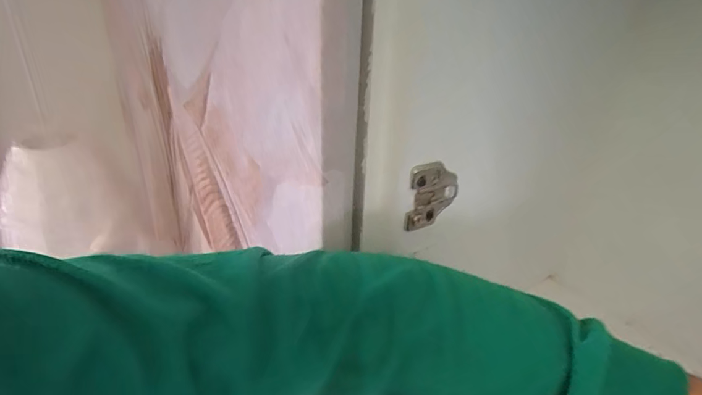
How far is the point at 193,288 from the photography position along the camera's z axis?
20.2 cm

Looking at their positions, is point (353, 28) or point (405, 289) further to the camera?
point (353, 28)

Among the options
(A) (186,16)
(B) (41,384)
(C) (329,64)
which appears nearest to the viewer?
(B) (41,384)

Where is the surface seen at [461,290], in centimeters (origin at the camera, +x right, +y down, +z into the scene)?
(6.3, 5.3, 23.1)

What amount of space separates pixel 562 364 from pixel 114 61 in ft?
3.301

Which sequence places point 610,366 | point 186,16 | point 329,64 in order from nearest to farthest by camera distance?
point 610,366 → point 329,64 → point 186,16

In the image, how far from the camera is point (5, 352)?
0.150m

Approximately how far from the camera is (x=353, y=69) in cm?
25.9

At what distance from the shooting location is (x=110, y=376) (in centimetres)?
16.1

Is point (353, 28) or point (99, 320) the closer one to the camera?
point (99, 320)

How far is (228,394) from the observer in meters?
0.186

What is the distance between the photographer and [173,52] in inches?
21.83

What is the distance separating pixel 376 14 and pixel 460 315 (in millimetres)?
183

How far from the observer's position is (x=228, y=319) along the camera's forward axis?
0.198m

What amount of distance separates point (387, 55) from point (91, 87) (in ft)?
3.342

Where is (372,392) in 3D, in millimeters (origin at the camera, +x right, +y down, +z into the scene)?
(12, 112, 232)

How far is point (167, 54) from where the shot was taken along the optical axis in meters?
0.580

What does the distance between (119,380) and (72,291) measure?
0.046 m

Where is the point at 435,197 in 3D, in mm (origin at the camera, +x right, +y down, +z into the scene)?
(66, 0, 317)

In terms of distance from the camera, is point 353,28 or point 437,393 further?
point 353,28

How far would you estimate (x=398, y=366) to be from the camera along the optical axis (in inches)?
8.61

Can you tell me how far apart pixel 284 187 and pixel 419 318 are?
0.535 feet

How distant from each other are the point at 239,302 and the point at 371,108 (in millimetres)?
153
